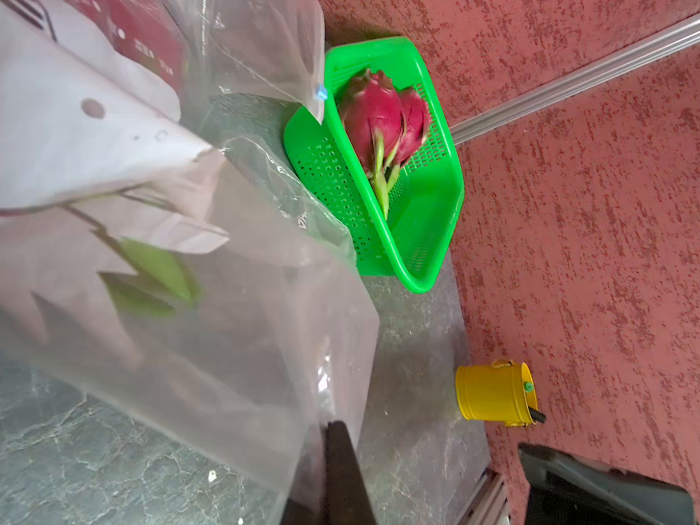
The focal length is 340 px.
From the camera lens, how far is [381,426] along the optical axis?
447 millimetres

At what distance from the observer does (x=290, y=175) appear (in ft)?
1.220

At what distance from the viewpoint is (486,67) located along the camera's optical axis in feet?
2.144

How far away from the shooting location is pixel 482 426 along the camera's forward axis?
0.747 meters

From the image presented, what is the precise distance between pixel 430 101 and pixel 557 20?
231 millimetres

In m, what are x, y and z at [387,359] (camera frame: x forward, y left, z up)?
(0.493, -0.051, -0.126)

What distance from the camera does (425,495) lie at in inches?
19.98

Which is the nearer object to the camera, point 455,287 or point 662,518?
point 662,518

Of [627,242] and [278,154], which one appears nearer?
[278,154]

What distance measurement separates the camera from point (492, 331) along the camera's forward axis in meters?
0.812

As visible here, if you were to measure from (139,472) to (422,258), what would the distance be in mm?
350

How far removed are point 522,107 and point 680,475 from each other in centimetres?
69.9

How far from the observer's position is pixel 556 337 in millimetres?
742

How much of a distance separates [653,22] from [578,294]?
47.2 cm

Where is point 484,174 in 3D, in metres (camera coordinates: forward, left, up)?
(0.840, -0.320, 0.201)

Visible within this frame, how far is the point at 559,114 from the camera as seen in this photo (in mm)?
760
